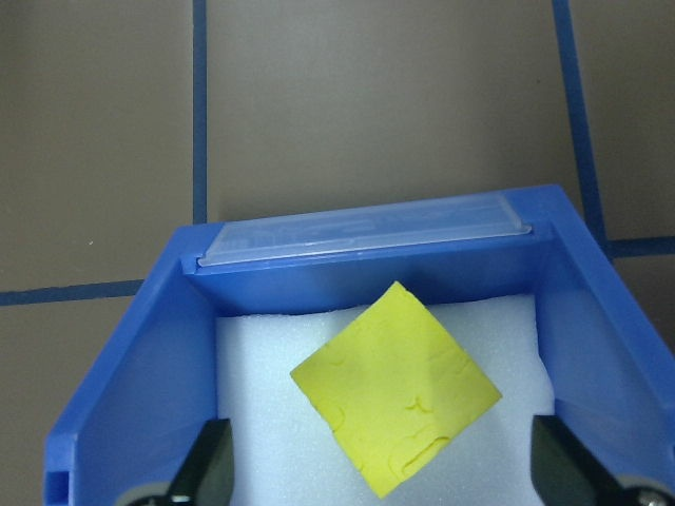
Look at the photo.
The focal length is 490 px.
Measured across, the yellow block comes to 6 centimetres.
